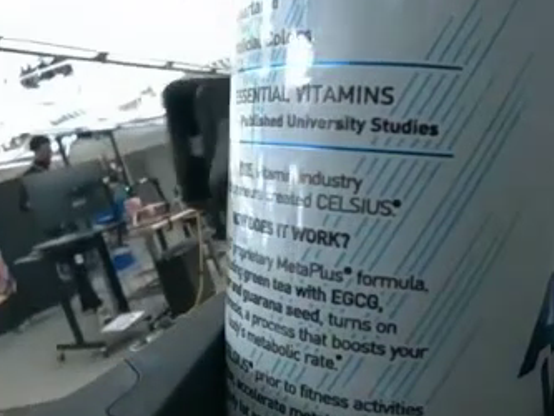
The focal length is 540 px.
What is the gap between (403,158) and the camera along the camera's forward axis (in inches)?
2.47

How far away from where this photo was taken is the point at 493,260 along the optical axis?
0.064 m

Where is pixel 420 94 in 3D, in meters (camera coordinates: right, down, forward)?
(0.017, -0.013, 0.062)

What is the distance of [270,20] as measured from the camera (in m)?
0.072

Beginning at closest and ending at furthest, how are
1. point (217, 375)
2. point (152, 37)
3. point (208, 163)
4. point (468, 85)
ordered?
point (468, 85), point (217, 375), point (208, 163), point (152, 37)

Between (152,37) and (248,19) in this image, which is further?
(152,37)

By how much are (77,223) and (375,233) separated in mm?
4482

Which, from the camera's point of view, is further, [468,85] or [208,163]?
[208,163]

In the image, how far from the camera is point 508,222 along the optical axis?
6.3cm

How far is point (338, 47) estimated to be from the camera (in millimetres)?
65

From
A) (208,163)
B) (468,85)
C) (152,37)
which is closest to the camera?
(468,85)

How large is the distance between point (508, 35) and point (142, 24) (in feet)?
15.940

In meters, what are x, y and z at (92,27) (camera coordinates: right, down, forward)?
(-1.417, -1.396, 4.350)

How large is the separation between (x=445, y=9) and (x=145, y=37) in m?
4.942

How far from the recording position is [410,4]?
6.2 centimetres

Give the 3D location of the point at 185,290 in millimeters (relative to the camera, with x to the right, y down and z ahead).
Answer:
(-759, 696, 4616)

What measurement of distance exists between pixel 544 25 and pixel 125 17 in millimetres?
4791

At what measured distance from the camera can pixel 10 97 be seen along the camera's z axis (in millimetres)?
5163

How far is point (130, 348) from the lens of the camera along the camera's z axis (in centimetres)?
411.7

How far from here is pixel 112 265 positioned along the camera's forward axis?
4699 millimetres

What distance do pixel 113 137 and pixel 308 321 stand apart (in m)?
5.446

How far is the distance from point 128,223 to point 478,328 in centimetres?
488.2

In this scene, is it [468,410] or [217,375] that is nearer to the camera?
[468,410]
